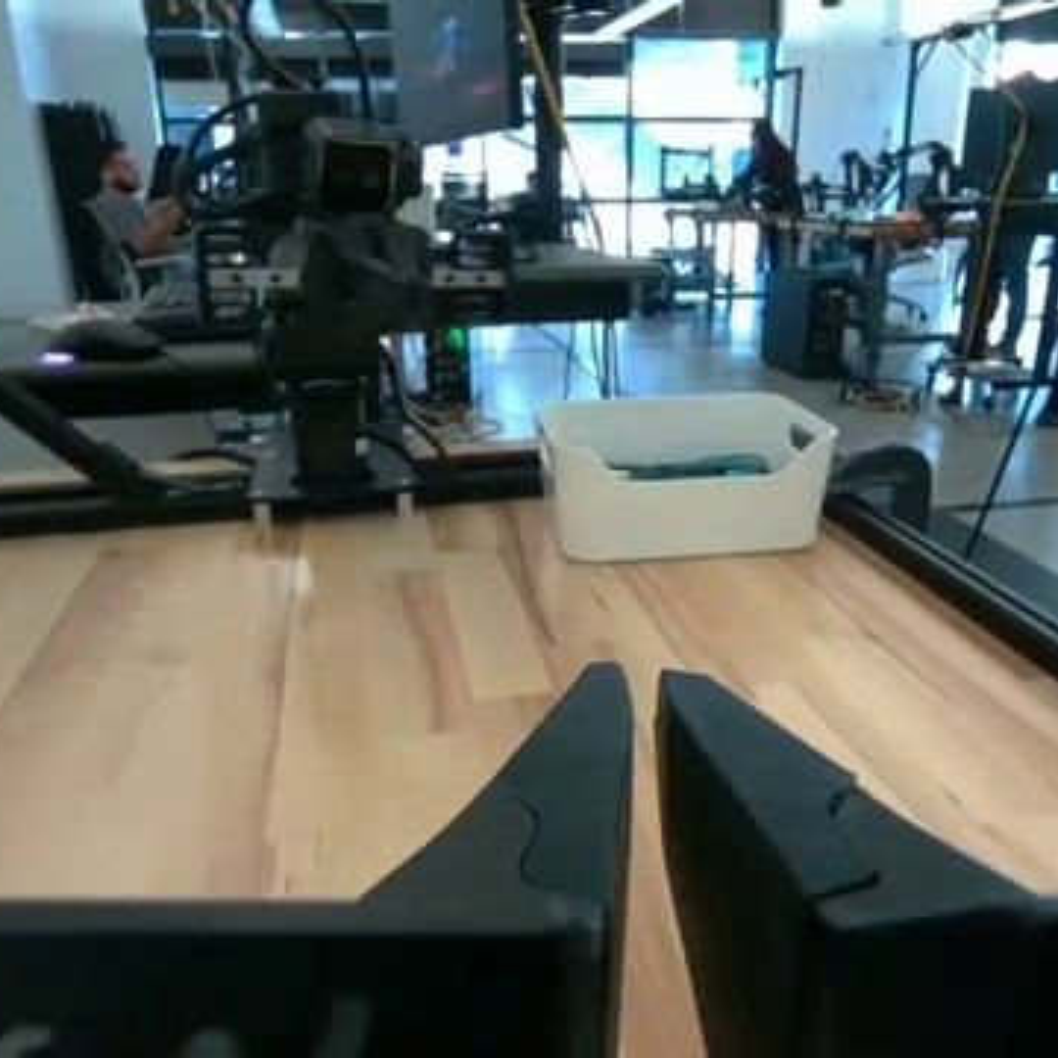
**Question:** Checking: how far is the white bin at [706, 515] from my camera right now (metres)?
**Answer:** It's 0.635 m away.

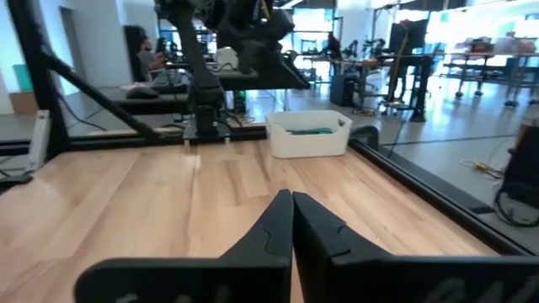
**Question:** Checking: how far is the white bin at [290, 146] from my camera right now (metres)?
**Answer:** It's 0.624 m away.

